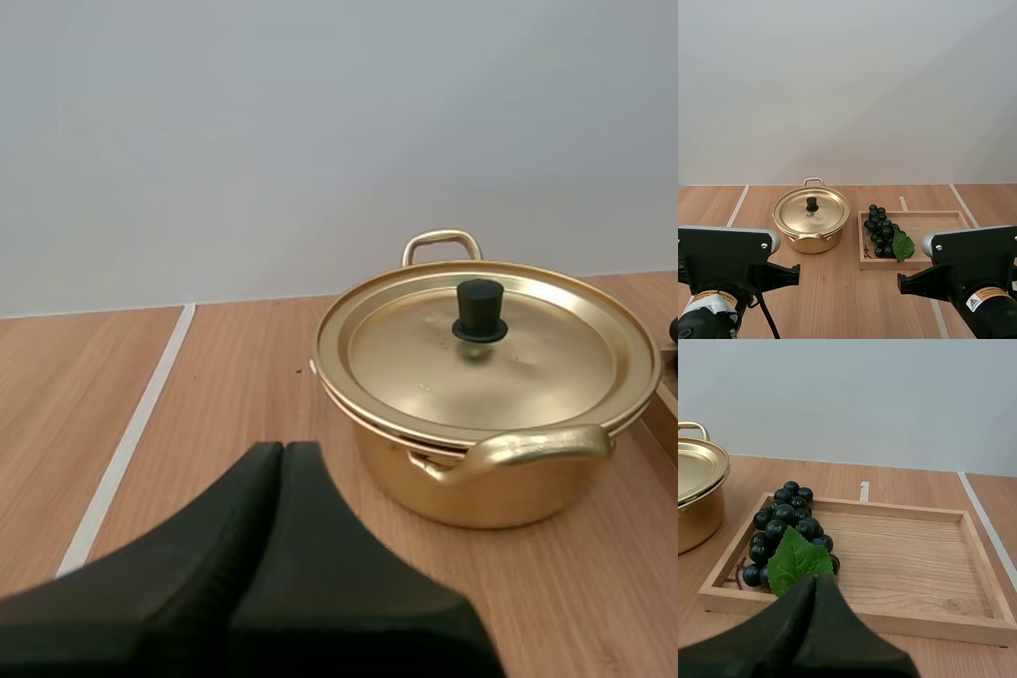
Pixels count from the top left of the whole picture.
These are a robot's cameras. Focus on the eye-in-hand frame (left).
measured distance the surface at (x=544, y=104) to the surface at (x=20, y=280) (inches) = 18
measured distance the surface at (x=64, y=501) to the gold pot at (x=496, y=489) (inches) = 9
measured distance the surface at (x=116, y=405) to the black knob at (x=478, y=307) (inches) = 10
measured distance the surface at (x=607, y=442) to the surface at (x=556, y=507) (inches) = 3
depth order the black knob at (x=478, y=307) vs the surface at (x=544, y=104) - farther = surface at (x=544, y=104)
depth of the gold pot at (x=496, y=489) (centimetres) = 24
